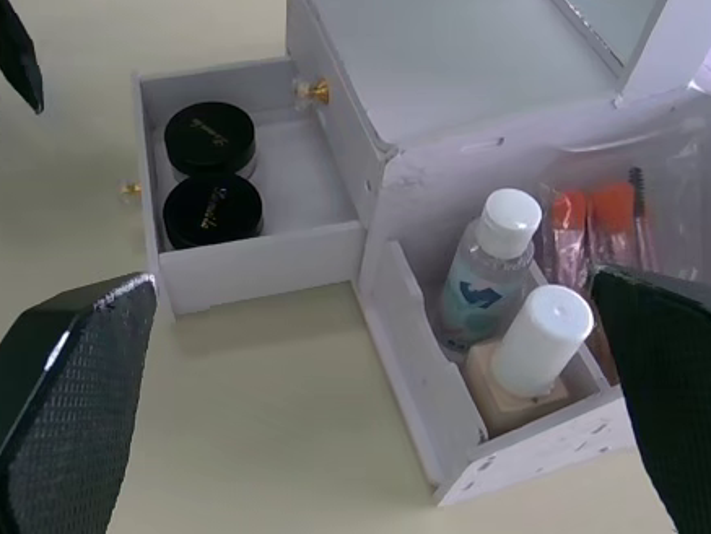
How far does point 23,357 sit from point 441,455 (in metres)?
0.263

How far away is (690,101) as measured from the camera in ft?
1.062

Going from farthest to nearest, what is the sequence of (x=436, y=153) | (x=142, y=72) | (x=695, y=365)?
(x=142, y=72) > (x=436, y=153) > (x=695, y=365)

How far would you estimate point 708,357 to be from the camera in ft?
0.247

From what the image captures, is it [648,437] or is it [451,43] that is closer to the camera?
[648,437]

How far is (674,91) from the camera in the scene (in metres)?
0.317

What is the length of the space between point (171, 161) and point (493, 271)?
7.95 inches

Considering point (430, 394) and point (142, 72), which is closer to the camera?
point (430, 394)

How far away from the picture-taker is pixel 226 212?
0.358 meters

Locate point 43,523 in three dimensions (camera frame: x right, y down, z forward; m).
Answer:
(-0.031, 0.025, 0.062)

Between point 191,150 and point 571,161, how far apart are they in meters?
0.214

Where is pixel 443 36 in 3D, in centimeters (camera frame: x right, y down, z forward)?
(4.6, -12.0, 33.2)

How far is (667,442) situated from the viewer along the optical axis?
84 mm

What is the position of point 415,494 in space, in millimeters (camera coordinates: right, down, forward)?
(29, 109, 314)

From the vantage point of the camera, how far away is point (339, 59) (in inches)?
12.46

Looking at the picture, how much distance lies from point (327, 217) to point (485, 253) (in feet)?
0.418

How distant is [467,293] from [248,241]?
114 mm

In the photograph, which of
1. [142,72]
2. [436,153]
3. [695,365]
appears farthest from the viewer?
[142,72]

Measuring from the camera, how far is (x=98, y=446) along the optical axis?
0.246 ft

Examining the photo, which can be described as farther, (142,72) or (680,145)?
(142,72)

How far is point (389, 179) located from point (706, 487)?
0.758 ft

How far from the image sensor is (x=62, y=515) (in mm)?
66

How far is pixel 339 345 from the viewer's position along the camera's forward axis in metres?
0.352
